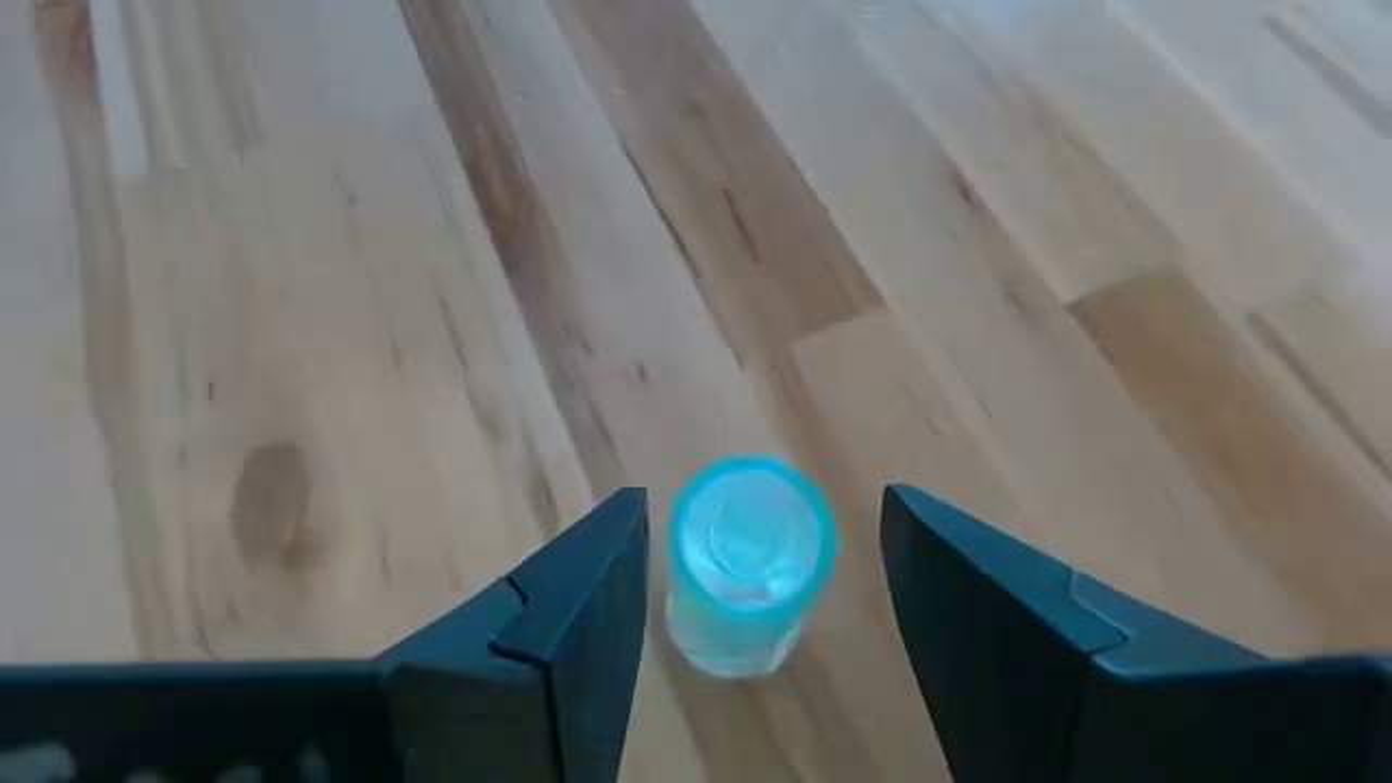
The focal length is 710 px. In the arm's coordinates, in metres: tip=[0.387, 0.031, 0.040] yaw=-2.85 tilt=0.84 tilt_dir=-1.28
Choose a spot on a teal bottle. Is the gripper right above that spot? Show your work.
Teal bottle: pixel (749, 560)
Where the gripper would land: (778, 511)
Offset right in the image ≈ -0.005 m
Offset up in the image ≈ -0.011 m
Image right, in the arm's axes = (cos(yaw), sin(yaw)) = (cos(-2.85), sin(-2.85)) = (-0.958, -0.287)
Image up, in the arm's axes = (-sin(yaw), cos(yaw)) = (0.287, -0.958)
Move = offset right × image right + offset up × image up = -0.005 × (-0.958, -0.287) + (-0.011) × (0.287, -0.958) = (0.002, 0.012) m
Target = tip + move = (0.387, 0.031) + (0.002, 0.012) = (0.389, 0.043) m
Length of the move = √(0.002² + 0.012²) = 0.012 m
Lined up (within 0.02 m)? 0.012 < 0.02, so yes
